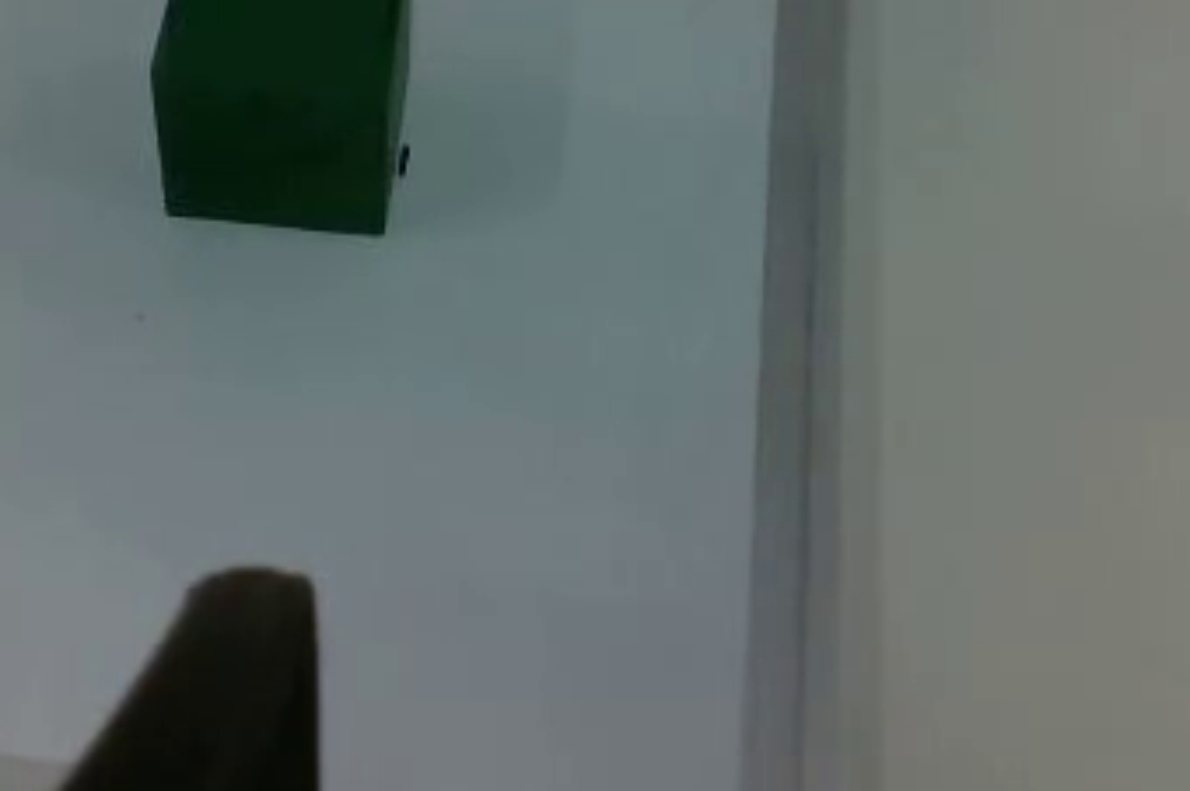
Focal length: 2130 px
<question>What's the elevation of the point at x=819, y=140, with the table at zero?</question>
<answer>0.000m</answer>
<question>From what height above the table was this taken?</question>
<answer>0.374m</answer>
